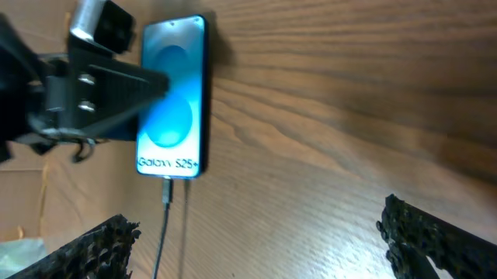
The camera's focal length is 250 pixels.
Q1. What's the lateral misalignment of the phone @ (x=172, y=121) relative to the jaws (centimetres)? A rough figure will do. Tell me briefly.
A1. Looks like 7 cm to the left.

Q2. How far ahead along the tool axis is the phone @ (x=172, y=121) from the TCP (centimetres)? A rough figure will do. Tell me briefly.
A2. About 15 cm.

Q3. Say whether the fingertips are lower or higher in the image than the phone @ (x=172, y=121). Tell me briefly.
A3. The fingertips are lower in the image.

